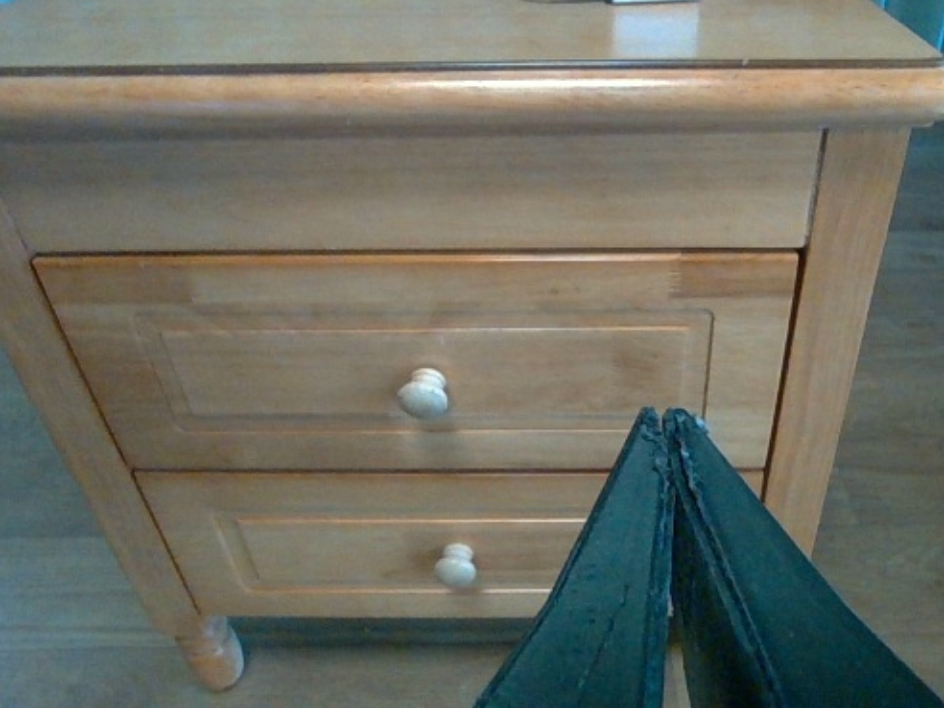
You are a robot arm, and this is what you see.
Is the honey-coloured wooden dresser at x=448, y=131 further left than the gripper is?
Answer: yes
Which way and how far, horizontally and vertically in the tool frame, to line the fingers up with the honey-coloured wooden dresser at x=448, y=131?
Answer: left by 6.5 cm; down by 4.6 cm
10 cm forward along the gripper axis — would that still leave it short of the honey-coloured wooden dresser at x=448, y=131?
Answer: yes
